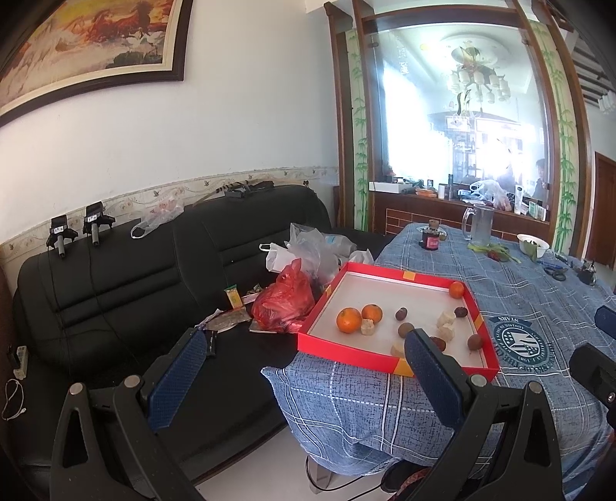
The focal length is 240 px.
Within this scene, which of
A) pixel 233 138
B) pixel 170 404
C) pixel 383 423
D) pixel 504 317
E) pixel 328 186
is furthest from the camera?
pixel 328 186

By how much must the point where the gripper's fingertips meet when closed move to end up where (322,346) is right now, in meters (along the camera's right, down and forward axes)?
(0.020, 0.065, 0.135)

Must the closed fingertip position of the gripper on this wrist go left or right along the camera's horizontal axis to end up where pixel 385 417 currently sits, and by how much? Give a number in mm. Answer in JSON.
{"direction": "right", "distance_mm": 89}

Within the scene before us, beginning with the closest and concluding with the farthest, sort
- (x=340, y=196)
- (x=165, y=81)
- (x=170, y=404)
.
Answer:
(x=170, y=404)
(x=165, y=81)
(x=340, y=196)

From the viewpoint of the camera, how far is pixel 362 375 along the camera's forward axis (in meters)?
0.25

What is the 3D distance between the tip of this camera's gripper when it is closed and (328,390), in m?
0.18

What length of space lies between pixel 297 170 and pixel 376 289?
1423mm

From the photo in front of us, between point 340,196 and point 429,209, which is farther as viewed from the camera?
point 340,196

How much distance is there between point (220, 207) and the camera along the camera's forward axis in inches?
42.87

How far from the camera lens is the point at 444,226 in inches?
34.63

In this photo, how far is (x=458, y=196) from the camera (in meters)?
1.23

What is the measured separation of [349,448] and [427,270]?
1.445 feet

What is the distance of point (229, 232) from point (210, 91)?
839 mm

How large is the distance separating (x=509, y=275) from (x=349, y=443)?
562 millimetres

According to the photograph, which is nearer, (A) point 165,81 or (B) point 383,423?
(B) point 383,423

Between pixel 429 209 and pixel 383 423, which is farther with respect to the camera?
pixel 429 209

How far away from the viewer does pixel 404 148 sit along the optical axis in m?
1.48

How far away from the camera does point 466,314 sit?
13.29 inches

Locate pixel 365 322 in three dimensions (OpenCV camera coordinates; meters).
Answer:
(0.084, 0.085, 0.316)

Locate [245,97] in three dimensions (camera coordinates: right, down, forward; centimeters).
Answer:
(-37.3, -100.8, 118.0)

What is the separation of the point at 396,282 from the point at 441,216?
100.4 centimetres

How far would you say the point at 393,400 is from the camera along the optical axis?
215 mm

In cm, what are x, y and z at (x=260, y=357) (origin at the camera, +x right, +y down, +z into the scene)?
(-14.9, 31.5, 72.6)

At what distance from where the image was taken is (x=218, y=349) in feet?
2.47

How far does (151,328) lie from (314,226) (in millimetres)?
1099

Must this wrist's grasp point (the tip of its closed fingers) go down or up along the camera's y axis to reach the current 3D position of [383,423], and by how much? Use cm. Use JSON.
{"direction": "down", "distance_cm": 14.8}

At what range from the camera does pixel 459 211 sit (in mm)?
1116
